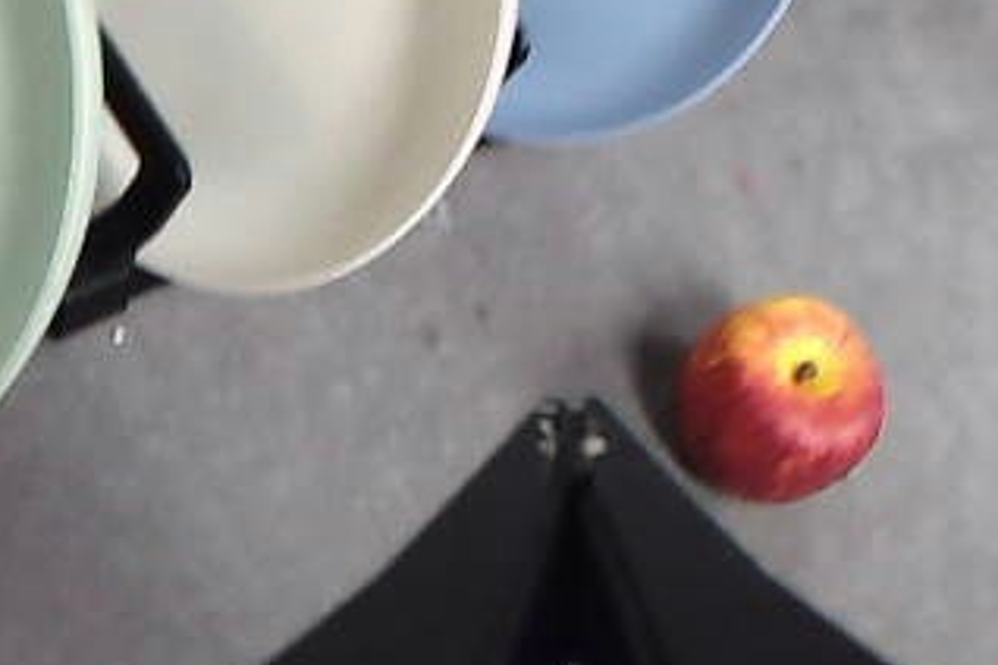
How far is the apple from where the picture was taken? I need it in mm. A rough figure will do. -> 494mm.
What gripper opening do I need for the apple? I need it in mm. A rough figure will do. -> 72mm.
